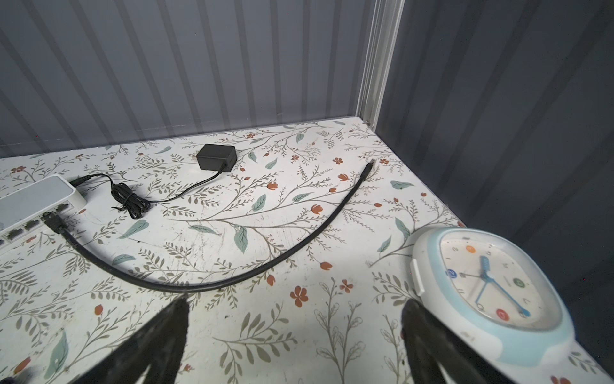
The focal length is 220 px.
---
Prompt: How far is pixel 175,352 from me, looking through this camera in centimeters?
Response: ~8.1 centimeters.

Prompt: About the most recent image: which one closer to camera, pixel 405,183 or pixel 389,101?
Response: Pixel 405,183.

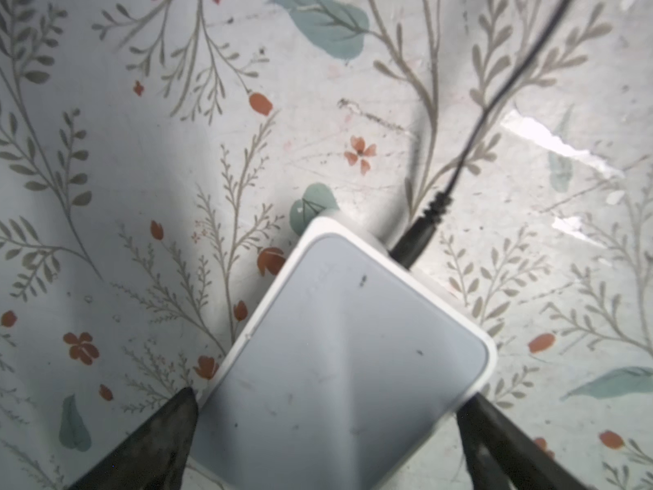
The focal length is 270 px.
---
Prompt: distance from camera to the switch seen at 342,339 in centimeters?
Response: ~8.4 centimeters.

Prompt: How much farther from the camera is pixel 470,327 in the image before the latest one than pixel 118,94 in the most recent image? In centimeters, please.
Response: 5.6 centimeters.

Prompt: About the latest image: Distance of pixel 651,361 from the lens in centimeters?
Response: ~9.9 centimeters.

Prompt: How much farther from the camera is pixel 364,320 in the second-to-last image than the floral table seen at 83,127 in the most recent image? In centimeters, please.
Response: 8.3 centimeters.

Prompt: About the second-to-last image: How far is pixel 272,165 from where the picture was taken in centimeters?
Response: ~34.5 centimeters.

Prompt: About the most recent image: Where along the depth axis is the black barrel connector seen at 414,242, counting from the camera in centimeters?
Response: ~9.7 centimeters.

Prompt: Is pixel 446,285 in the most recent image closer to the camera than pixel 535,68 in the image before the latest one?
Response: Yep.

